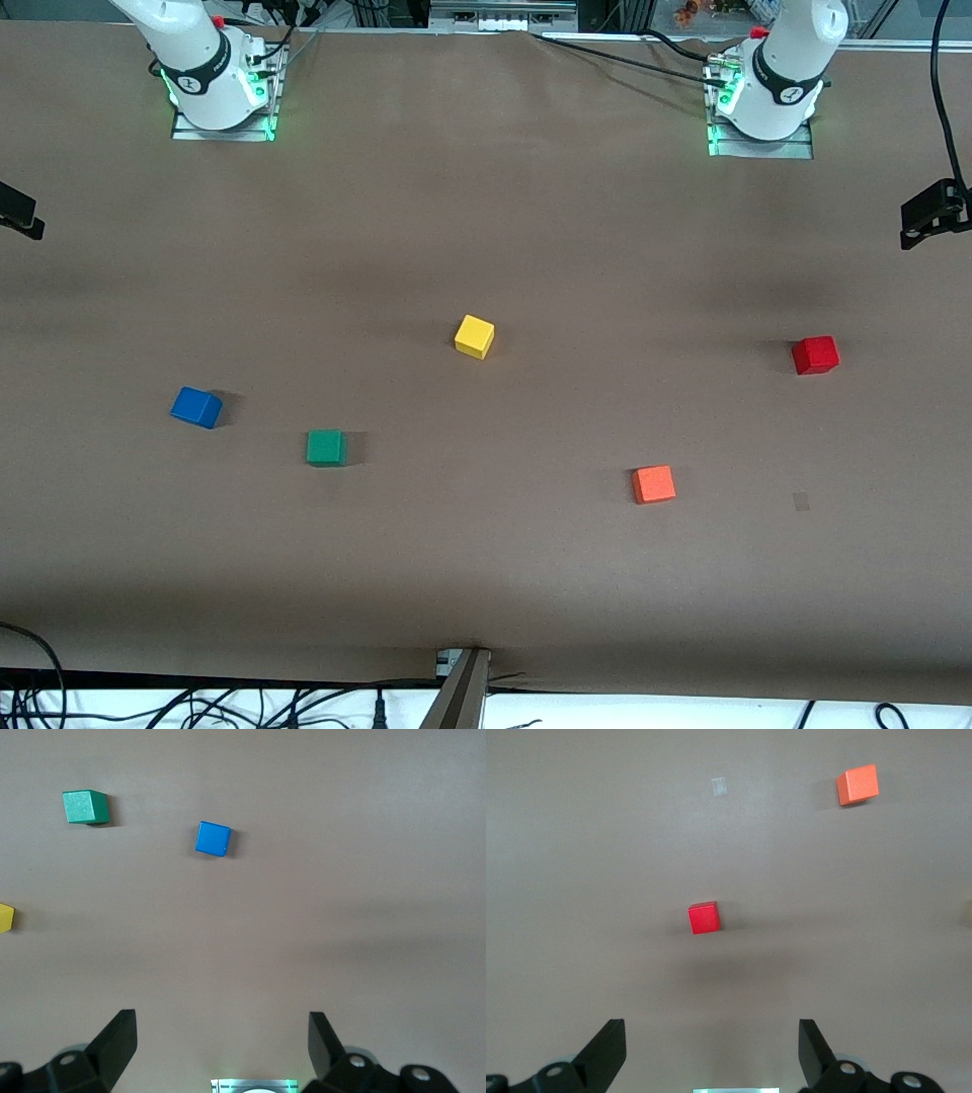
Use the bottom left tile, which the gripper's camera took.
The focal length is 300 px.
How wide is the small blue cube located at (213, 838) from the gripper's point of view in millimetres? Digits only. 54
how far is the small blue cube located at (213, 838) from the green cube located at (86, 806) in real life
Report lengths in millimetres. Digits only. 218
